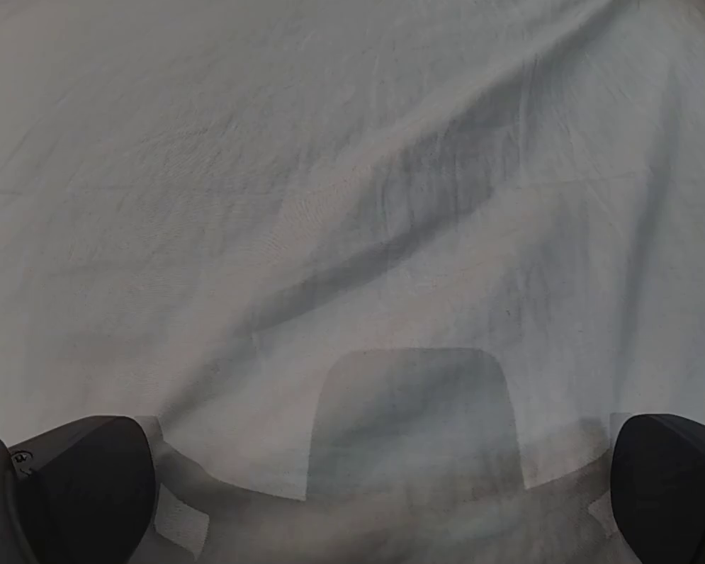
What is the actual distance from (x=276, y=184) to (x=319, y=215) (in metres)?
0.02

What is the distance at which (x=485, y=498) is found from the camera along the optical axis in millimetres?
71

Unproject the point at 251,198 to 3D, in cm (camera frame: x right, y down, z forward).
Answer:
(-3.4, -2.8, 13.2)

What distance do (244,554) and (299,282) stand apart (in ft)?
0.23

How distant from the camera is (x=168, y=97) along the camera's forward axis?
0.565 feet

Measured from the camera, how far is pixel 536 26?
0.20 metres

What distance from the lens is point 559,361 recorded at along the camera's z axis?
95 mm

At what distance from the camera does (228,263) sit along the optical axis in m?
0.12

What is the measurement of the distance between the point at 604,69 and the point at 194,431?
0.25m

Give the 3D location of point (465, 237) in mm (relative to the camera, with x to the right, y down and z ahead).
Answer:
(34, -13, 118)

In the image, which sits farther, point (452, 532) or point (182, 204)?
point (182, 204)

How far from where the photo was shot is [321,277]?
11.3cm

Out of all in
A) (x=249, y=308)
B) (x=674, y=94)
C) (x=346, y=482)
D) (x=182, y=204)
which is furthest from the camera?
(x=674, y=94)

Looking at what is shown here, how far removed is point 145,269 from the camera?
4.68 inches

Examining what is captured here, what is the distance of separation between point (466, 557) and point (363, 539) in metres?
0.02

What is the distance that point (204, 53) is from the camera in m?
0.20

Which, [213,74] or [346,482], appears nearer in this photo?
[346,482]

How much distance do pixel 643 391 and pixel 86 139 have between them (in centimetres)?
23.9

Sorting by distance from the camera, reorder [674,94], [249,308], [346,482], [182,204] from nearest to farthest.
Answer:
1. [346,482]
2. [249,308]
3. [182,204]
4. [674,94]

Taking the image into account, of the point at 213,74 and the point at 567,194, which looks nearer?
the point at 567,194

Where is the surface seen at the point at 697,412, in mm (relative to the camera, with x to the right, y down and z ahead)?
(94, 41, 81)

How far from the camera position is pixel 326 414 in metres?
0.09

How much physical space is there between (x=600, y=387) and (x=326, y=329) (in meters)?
0.07
